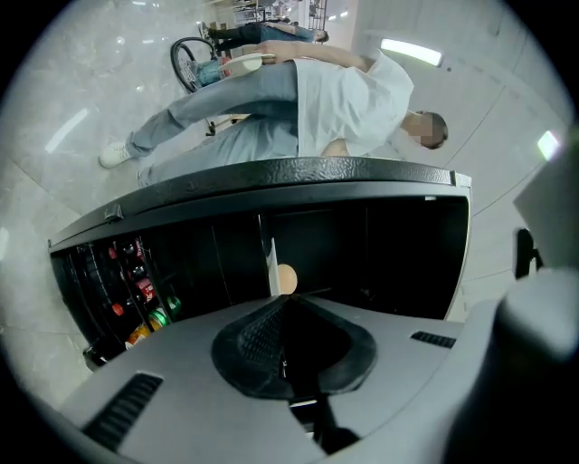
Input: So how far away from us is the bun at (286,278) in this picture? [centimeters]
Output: It's 20.4cm away.
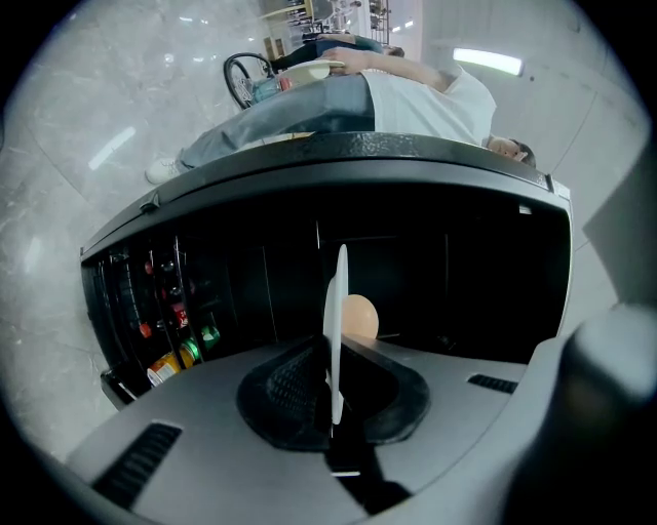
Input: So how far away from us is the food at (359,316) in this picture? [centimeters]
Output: It's 12.2cm away.
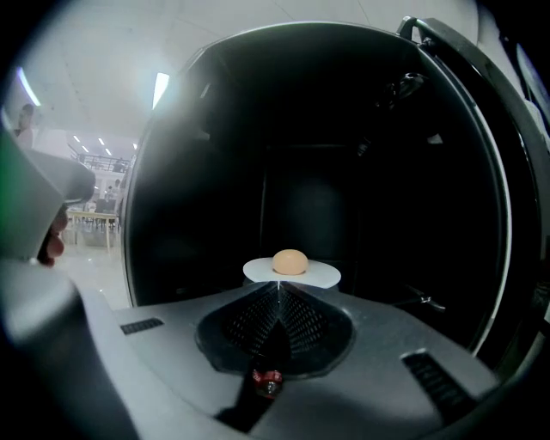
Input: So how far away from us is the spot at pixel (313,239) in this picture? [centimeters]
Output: It's 32.1cm away.
